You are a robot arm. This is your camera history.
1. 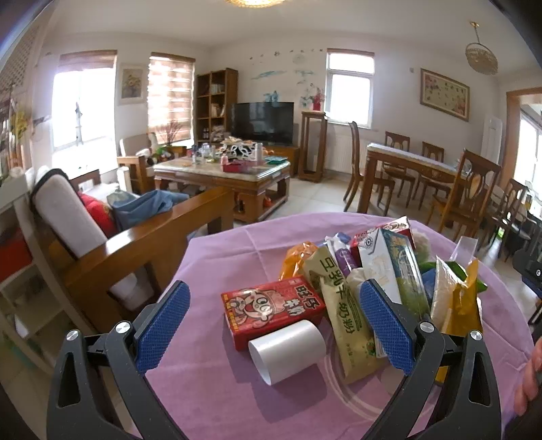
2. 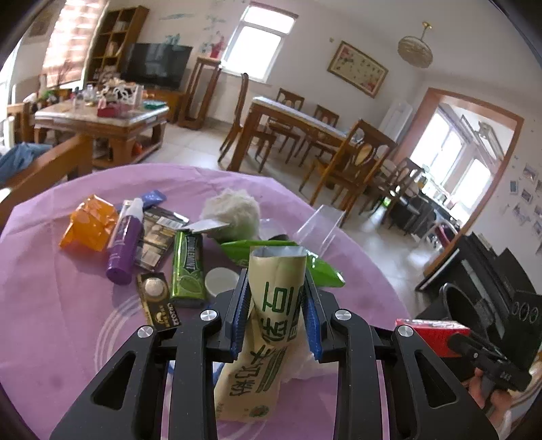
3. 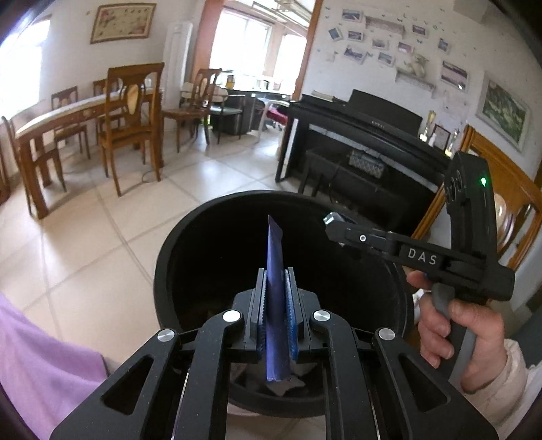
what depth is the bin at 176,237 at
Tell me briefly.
About 0.19 metres from the camera.

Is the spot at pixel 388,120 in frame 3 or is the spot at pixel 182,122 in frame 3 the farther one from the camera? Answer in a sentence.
That would be the spot at pixel 182,122 in frame 3.

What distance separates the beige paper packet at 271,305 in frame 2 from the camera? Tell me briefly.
Close to 0.09 metres.

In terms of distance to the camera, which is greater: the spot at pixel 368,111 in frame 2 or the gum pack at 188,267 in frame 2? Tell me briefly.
Farther: the spot at pixel 368,111 in frame 2

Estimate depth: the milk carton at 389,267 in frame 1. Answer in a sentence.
Its depth is about 0.16 metres.

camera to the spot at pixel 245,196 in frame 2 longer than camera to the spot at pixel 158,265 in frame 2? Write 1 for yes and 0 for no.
1

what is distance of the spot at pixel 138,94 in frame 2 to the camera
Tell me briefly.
1.31 metres.

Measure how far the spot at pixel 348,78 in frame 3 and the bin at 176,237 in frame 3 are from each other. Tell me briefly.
approx 2.06 metres

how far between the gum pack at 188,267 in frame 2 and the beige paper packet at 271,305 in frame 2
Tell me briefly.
Around 0.12 metres.

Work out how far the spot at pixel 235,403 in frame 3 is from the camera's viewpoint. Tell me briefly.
Approximately 0.09 metres.

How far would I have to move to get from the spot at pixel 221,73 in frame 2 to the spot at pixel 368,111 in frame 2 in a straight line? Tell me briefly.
Somewhere around 2.51 metres.

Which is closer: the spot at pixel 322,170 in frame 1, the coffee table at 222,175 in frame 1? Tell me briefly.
the coffee table at 222,175 in frame 1

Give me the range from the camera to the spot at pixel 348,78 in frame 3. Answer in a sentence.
It's roughly 1.48 metres from the lens.

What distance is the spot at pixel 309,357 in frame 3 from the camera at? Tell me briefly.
About 0.07 metres from the camera.

